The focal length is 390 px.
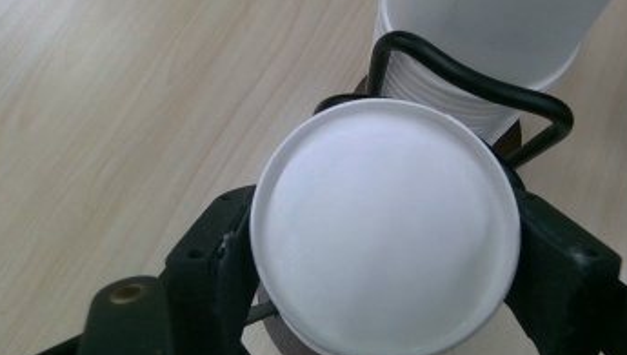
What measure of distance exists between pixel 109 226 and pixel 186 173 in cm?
5.4

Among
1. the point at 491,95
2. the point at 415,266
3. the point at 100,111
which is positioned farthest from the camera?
the point at 100,111

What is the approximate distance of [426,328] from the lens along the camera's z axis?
0.242 feet

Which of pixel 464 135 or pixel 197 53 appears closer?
pixel 464 135

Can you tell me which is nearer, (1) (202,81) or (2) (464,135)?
(2) (464,135)

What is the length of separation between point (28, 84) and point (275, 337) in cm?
23.3

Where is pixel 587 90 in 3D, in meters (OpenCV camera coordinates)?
(0.182, -0.058, 0.251)

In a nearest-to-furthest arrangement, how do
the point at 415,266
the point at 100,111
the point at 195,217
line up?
the point at 415,266, the point at 195,217, the point at 100,111

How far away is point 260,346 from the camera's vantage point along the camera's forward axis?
0.704ft

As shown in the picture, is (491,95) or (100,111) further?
(100,111)

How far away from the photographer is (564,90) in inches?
9.90

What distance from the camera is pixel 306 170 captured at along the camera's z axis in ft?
0.279

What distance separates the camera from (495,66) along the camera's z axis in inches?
4.78

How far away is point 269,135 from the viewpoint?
0.825 feet

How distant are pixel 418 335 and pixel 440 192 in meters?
0.029

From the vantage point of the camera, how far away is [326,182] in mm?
84

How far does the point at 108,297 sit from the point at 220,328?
20mm

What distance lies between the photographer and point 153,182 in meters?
0.247

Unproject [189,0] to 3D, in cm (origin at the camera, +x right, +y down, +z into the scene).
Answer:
(-8.7, -12.4, 28.5)

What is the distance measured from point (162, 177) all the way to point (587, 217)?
10.24 inches

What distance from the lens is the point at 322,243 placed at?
80mm

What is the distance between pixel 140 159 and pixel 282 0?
0.145 meters

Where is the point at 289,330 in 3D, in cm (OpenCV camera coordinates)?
(-1.2, 8.0, 20.5)
